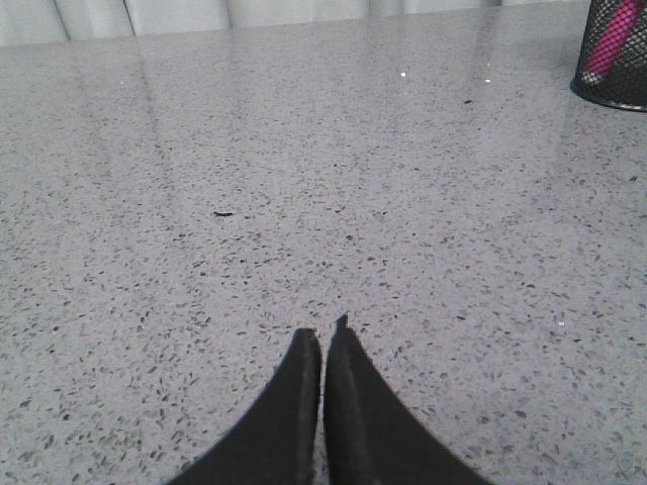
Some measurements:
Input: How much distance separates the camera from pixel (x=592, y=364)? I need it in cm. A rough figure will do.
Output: 16 cm
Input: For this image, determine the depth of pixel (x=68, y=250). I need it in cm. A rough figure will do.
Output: 23 cm
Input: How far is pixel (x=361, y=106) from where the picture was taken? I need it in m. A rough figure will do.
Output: 0.35 m
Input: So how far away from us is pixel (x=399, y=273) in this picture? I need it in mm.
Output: 198 mm
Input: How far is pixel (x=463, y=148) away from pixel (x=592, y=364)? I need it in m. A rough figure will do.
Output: 0.15 m
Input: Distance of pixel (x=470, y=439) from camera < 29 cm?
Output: Yes
